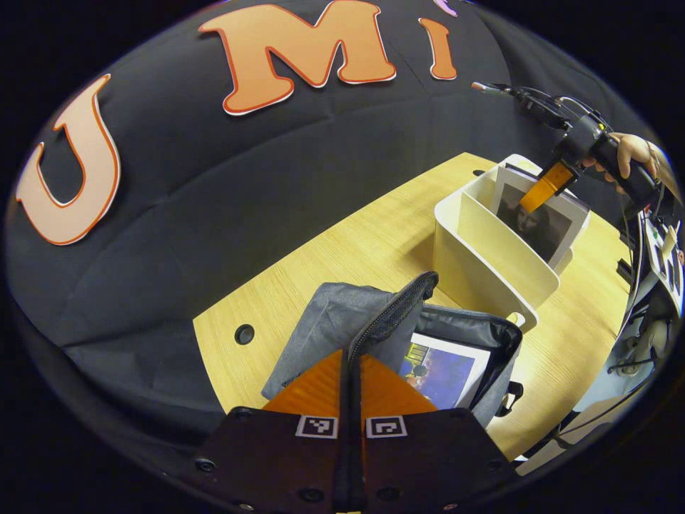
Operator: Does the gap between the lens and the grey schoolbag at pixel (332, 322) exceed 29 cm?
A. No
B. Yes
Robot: B
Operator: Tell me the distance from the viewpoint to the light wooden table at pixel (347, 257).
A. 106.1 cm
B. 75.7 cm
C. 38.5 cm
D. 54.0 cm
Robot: D
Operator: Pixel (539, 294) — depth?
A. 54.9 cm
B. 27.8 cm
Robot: B
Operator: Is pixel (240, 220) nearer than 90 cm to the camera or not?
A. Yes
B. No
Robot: A
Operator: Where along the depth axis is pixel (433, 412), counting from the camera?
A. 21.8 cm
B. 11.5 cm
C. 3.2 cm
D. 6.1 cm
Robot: D
